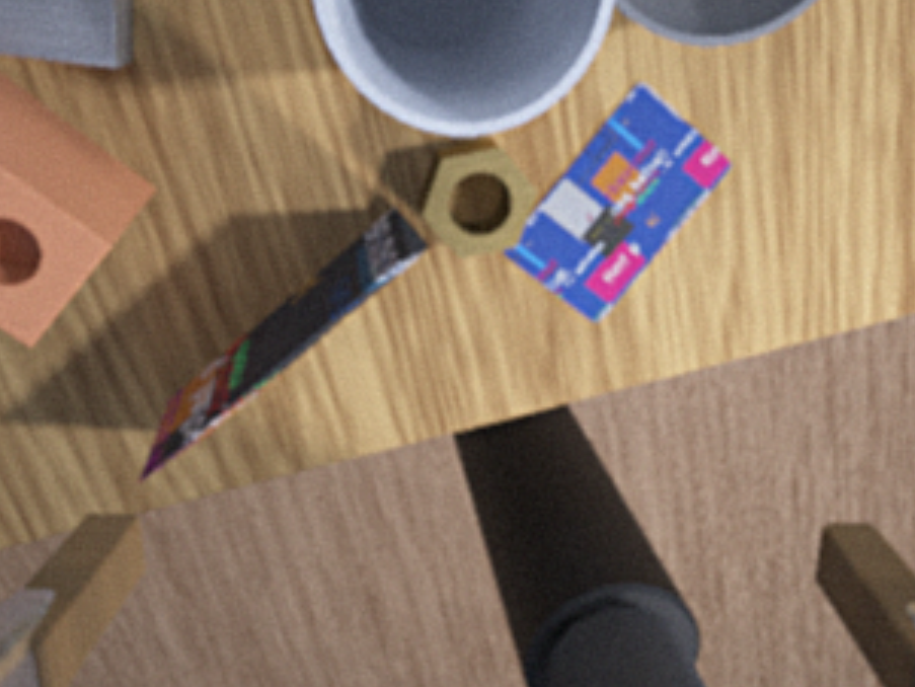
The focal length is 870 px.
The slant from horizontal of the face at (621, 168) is 0°.
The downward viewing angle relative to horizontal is 66°.
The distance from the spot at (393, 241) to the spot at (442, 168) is 3.5cm.
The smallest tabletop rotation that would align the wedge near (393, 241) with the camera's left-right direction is 39°.
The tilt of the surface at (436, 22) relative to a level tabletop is 0°.
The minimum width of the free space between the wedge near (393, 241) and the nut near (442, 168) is 0.7cm.
